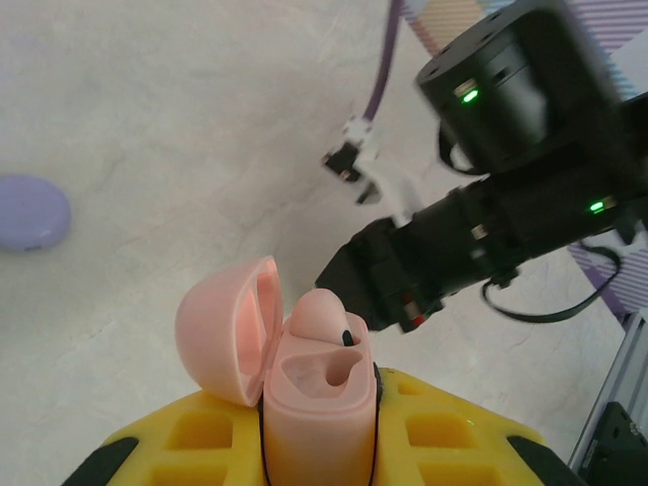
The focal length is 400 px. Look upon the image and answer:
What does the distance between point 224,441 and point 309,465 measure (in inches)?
0.63

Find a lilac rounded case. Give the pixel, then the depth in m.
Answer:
[29, 212], 0.242 m

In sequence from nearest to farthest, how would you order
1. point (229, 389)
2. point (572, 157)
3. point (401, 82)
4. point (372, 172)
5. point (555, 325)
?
point (229, 389)
point (572, 157)
point (372, 172)
point (555, 325)
point (401, 82)

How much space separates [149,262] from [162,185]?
6.7cm

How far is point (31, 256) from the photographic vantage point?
0.248m

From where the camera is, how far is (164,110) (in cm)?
34.3

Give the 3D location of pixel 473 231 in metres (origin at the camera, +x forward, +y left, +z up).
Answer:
(0.221, -0.087, 0.007)

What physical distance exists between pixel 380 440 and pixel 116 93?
35.5 cm

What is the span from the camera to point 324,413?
0.204ft

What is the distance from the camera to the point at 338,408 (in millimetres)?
63

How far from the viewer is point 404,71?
0.576 metres

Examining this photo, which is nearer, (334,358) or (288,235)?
(334,358)

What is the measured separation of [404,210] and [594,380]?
0.422 metres

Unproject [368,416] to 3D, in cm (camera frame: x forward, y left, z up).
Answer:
(6.5, -0.8, -2.8)

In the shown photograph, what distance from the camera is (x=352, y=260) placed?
25.6 cm

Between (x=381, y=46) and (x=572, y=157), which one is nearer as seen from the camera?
(x=572, y=157)

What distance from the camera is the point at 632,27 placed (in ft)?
1.701

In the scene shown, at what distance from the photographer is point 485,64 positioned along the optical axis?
17.0 cm

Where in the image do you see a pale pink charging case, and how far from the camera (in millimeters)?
(315, 415), 62 millimeters
